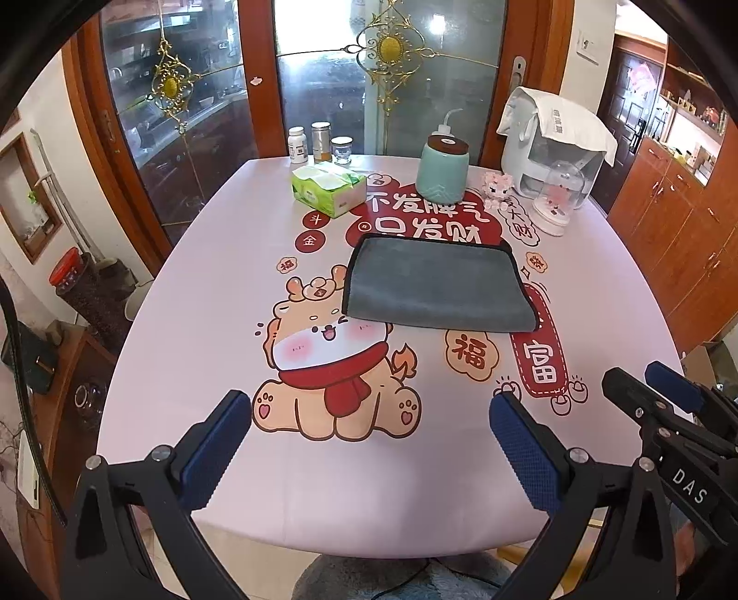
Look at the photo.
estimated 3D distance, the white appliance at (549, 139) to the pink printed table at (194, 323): 33.5 in
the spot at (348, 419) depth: 12.6 in
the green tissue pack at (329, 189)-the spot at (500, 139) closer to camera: the green tissue pack at (329, 189)
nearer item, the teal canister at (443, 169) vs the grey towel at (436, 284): the grey towel
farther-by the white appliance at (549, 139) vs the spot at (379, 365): 4.9 in
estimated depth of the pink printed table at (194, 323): 15.5 in
